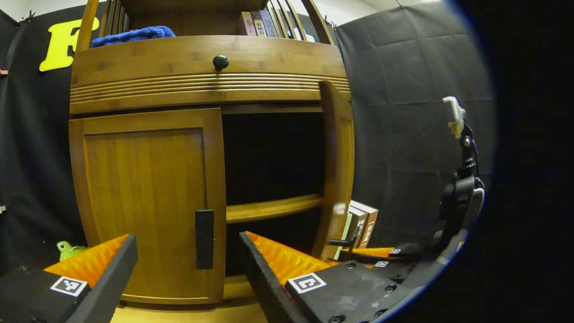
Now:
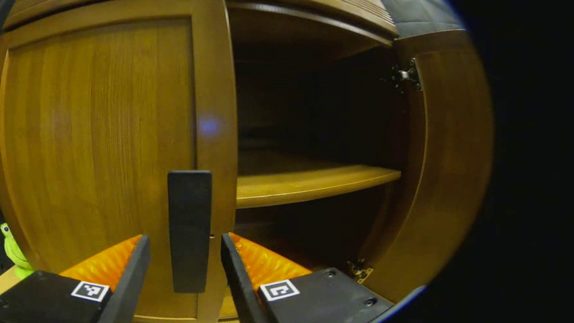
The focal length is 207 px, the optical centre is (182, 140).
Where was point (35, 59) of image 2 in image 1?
[109, 146]
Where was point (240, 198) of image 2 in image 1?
[228, 219]
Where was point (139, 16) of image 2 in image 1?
[173, 127]
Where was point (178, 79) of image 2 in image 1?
[197, 165]
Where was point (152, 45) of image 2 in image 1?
[182, 146]
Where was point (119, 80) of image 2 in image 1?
[166, 165]
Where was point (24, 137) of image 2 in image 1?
[107, 192]
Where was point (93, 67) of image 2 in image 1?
[151, 157]
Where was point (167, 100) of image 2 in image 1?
[192, 175]
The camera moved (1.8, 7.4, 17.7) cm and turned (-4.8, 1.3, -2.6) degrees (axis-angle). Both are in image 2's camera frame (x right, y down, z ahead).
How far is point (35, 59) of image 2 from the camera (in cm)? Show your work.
Match in image 1: (109, 146)
Lens distortion: too large to triangulate
Depth ≈ 15.9 cm
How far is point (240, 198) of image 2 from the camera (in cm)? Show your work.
Match in image 1: (228, 219)
Lens distortion: too large to triangulate
Depth ≈ 17.4 cm
